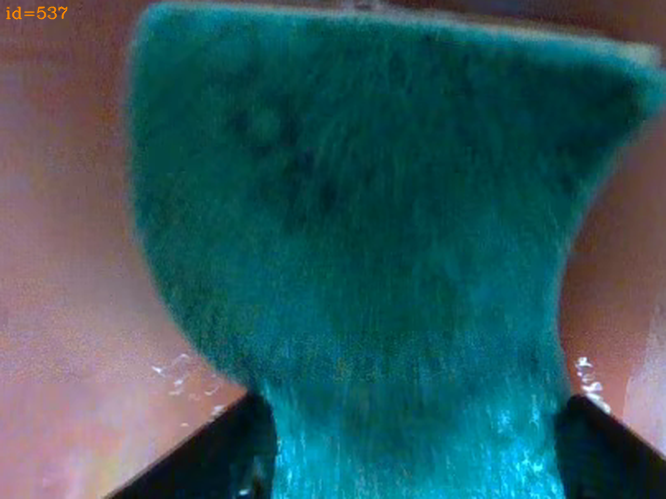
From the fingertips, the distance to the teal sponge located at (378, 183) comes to 4 cm.
